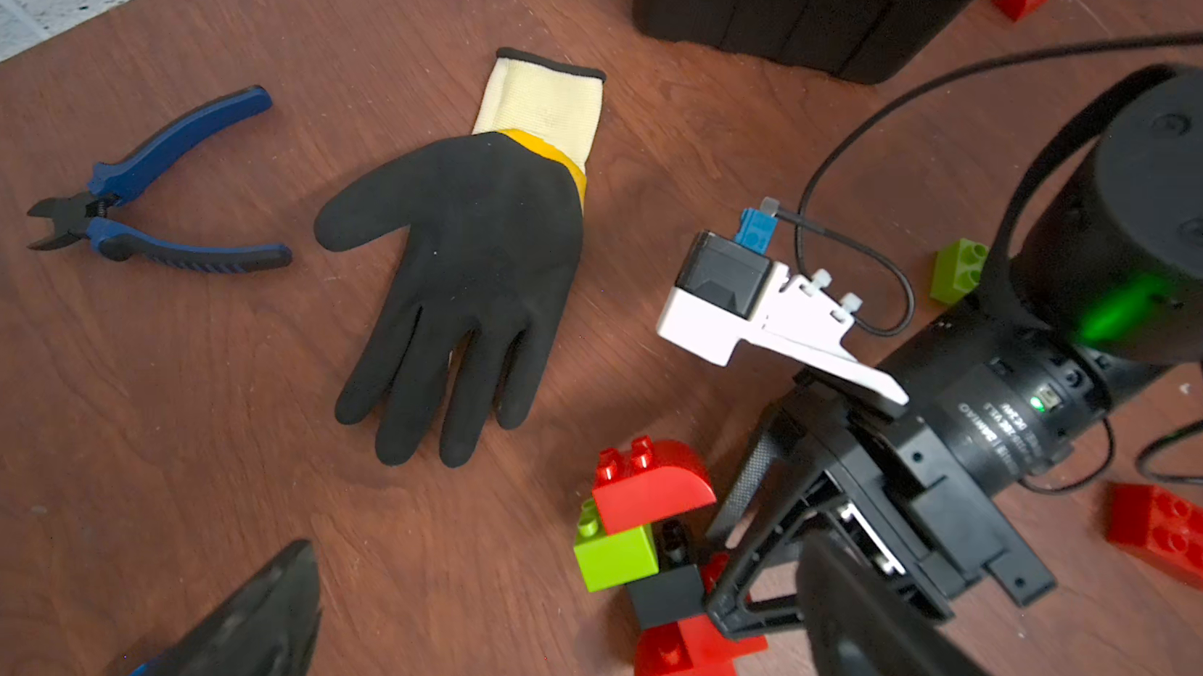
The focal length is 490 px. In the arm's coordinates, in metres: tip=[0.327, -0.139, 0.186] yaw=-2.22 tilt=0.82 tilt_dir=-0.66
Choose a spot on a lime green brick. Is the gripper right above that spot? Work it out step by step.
Lime green brick: at (614, 557)
Where the gripper would land: (560, 497)
Gap right in the picture ≈ 0.023 m
Gap up in the picture ≈ -0.018 m
Picture right, in the arm's axes = (cos(yaw), sin(yaw)) = (cos(-2.22), sin(-2.22)) = (-0.605, -0.797)
Picture up, in the arm's axes = (-sin(yaw), cos(yaw)) = (0.797, -0.605)
Move = gap right * picture right + gap up * picture up = 0.023 * (-0.605, -0.797) + (-0.018) * (0.797, -0.605) = (-0.028, -0.007) m
Target = tip + move = (0.327, -0.139) + (-0.028, -0.007) = (0.299, -0.146) m
Distance to move = sqrt((-0.028)^2 + (-0.007)^2) = 0.029 m
Lined up (within 0.02 m)? 0.029 >= 0.02, so no
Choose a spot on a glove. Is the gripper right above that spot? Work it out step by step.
Glove: at (483, 194)
Where the gripper would land: (560, 497)
Gap right in the picture ≈ -0.045 m
Gap up in the picture ≈ 0.158 m
Picture right, in the arm's axes = (cos(yaw), sin(yaw)) = (cos(-2.22), sin(-2.22)) = (-0.605, -0.797)
Picture up, in the arm's axes = (-sin(yaw), cos(yaw)) = (0.797, -0.605)
Move = gap right * picture right + gap up * picture up = -0.045 * (-0.605, -0.797) + 0.158 * (0.797, -0.605) = (0.153, -0.060) m
Target = tip + move = (0.327, -0.139) + (0.153, -0.060) = (0.480, -0.199) m
Distance to move = sqrt(0.153^2 + (-0.060)^2) = 0.164 m
Lined up (within 0.02 m)? 0.164 >= 0.02, so no
